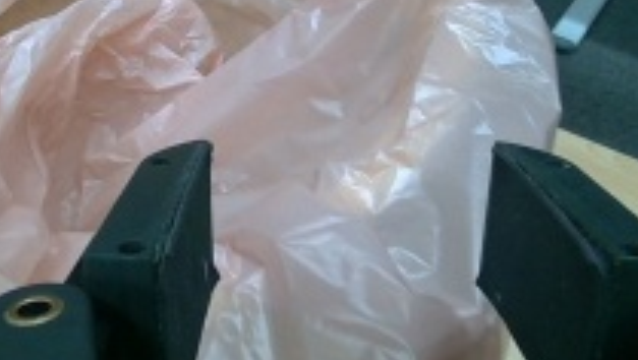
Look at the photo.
Assess if pixel (x=325, y=65) is at a larger distance from the camera than pixel (x=29, y=13). Reply YES or NO. -> NO
What depth does the camera see pixel (x=474, y=65) at? A rough figure will do. -> About 164 millimeters
please estimate depth for pixel (x=508, y=41)
A rough figure will do. -> About 172 millimeters
Pixel (x=120, y=154) and pixel (x=68, y=172): distance? A rough figure will do. -> About 21 millimeters
what is the distance from camera to pixel (x=68, y=172) minus the distance to pixel (x=315, y=38)
A rough figure will do. -> About 43 millimeters
what is distance of pixel (x=120, y=154) to the camera
A rough figure will do. -> About 266 millimeters
